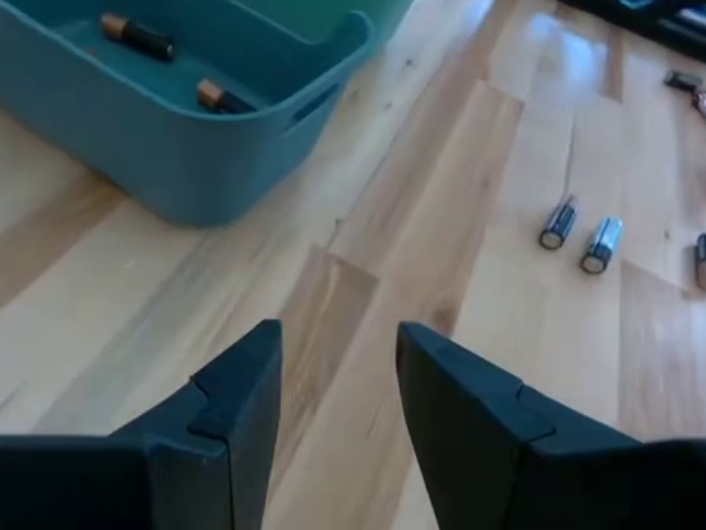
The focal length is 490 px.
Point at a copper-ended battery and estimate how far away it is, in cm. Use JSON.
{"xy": [153, 44], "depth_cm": 31.5}
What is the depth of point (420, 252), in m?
0.27
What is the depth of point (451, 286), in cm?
26.1
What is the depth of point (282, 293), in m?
0.23
